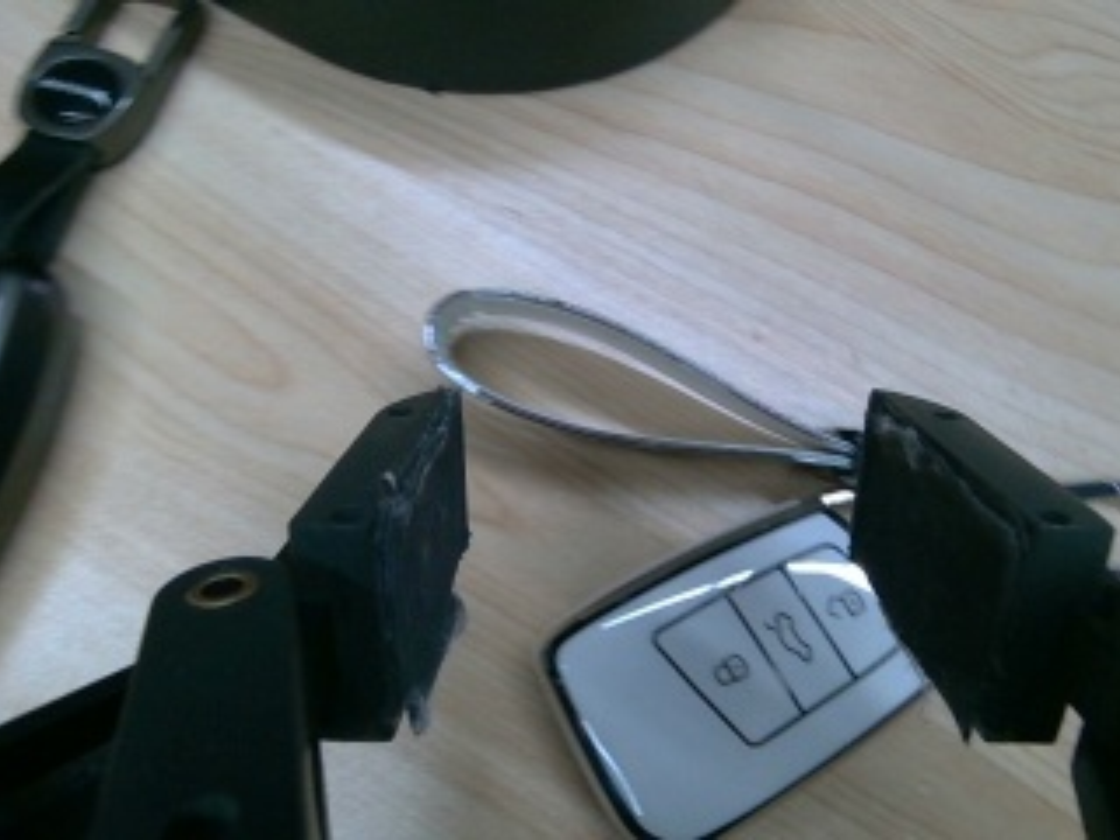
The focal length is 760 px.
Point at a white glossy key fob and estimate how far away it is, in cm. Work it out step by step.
Position in the image: (747, 691)
Endpoints: (673, 560), (787, 788)
Size in the image = sqrt((787 - 673)^2 + (788 - 560)^2) = 255 px
Actual size: about 3.8 cm
Distance = focal length * actual size / size in the image = 760 * 3.8 / 255 = 11.3 cm
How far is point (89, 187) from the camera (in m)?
0.146
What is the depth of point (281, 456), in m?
0.136
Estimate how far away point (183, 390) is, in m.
0.137
